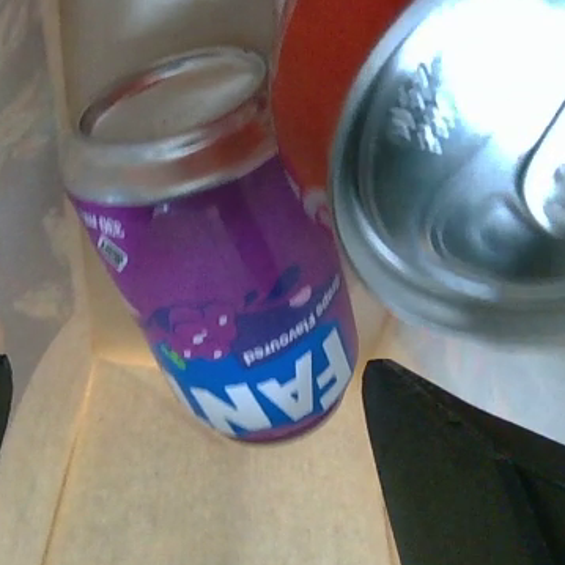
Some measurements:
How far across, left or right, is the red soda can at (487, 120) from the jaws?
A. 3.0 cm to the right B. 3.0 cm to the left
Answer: A.
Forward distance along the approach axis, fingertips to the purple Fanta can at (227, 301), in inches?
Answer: 0.5 in
